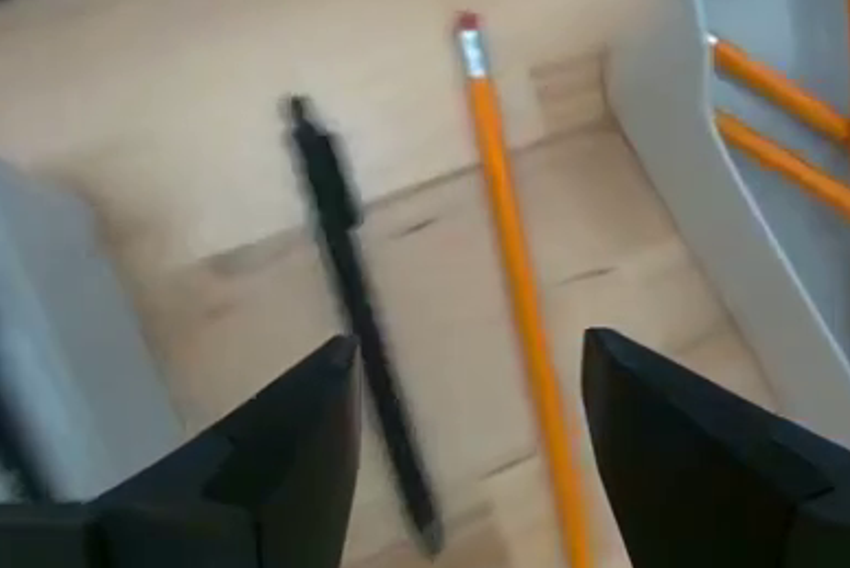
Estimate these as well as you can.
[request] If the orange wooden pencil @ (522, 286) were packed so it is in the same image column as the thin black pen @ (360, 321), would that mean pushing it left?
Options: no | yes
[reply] yes
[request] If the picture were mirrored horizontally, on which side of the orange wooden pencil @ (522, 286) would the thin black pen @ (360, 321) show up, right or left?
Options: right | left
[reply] right
